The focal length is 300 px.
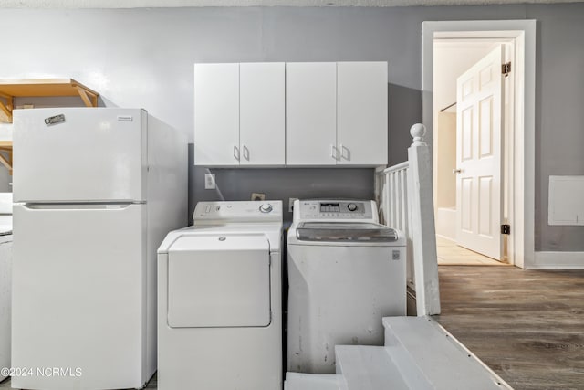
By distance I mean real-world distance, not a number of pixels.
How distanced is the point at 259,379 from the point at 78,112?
168 centimetres

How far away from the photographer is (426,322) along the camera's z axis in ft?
4.67

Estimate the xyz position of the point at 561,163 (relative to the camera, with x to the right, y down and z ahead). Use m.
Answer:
(2.22, -0.26, 2.46)

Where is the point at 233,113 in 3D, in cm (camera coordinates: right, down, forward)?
(-41, -56, 207)

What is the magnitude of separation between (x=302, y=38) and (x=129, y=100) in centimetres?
148

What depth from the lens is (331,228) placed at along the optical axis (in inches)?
67.3

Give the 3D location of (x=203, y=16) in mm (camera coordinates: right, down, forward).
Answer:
(-705, -1425, 2389)

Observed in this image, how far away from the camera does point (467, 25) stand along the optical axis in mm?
2371

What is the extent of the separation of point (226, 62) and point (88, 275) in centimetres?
179

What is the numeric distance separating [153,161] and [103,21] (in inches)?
60.8

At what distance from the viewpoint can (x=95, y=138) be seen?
1586 mm

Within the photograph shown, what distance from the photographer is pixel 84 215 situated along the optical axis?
61.7 inches

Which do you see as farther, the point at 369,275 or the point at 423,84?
the point at 423,84

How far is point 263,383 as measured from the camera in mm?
1521

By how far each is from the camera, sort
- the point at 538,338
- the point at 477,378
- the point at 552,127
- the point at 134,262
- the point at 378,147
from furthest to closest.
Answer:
the point at 552,127 > the point at 378,147 > the point at 134,262 > the point at 538,338 > the point at 477,378

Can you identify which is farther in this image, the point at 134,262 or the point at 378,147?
the point at 378,147

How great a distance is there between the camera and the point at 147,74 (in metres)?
2.40

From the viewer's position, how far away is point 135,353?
1563 millimetres

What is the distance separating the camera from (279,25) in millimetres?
2387

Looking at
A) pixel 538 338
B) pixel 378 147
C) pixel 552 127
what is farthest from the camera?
pixel 552 127

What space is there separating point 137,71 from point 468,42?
2746mm

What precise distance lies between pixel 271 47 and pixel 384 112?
1066 millimetres

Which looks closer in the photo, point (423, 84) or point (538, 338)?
point (538, 338)
